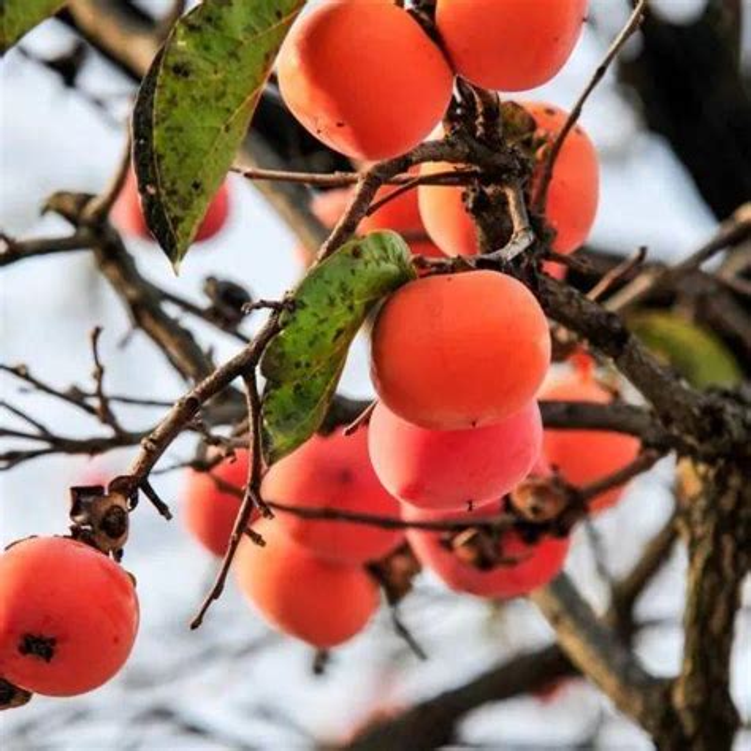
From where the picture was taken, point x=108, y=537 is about 87 centimetres away.
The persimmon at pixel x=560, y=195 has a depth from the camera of 102 centimetres.
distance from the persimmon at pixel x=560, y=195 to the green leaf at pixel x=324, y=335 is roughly 19 centimetres
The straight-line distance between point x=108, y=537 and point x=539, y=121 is 26 centimetres.
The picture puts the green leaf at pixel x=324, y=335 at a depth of 85 centimetres.
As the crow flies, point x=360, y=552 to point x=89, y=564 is 36 centimetres.
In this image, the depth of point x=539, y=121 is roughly 103 centimetres.
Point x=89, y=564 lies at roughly 87 centimetres from the camera.
